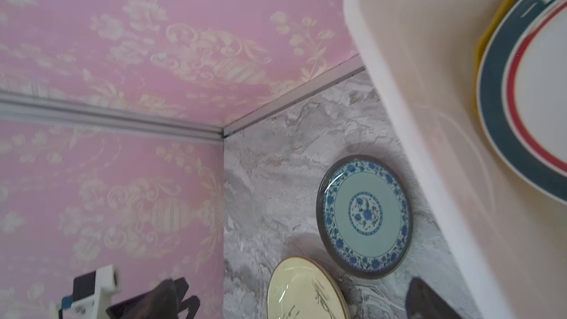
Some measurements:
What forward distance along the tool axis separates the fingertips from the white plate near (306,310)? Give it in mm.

209 millimeters in the pointing direction.

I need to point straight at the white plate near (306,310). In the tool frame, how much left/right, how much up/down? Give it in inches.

Shift 1.2 inches to the right and 13.1 inches down.

